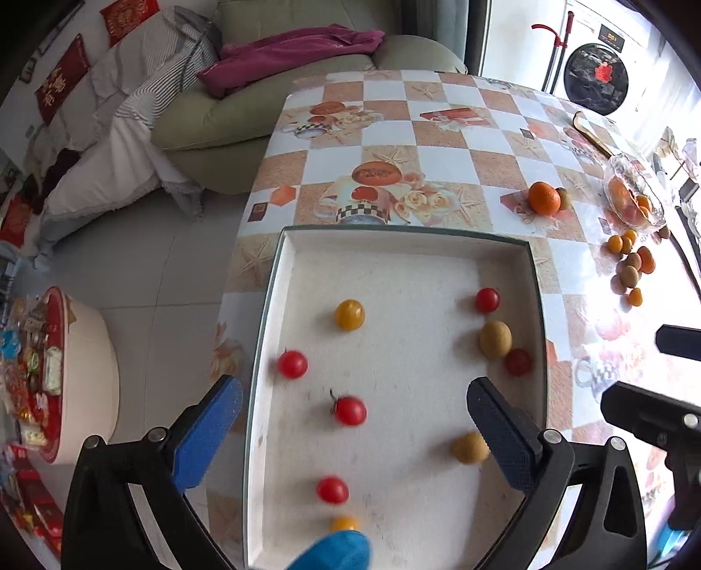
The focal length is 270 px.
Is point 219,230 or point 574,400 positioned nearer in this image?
point 574,400

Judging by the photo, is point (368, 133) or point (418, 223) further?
point (368, 133)

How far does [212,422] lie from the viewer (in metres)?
0.081

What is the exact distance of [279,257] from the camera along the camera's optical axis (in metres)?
0.211

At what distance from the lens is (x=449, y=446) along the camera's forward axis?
17.1 centimetres

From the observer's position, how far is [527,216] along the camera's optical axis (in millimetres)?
237

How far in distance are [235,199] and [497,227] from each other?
3.623 feet

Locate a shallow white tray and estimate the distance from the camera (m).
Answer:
(394, 239), 0.218 m

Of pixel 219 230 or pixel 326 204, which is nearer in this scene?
pixel 326 204

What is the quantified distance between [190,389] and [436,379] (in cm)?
89.7

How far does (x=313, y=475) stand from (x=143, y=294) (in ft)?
3.930

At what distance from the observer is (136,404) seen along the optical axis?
77.2cm

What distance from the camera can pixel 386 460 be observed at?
0.172 meters

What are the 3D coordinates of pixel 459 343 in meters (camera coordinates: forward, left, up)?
(0.199, -0.084, -0.034)

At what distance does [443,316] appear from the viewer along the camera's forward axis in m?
0.208

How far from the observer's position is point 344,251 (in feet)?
0.775

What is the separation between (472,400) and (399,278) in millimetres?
137

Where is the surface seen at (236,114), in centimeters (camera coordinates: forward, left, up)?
(57.7, 32.5, 51.6)

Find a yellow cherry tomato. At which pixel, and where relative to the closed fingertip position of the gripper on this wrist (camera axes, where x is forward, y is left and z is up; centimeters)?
(349, 315), offset (6.9, 0.2, 2.3)
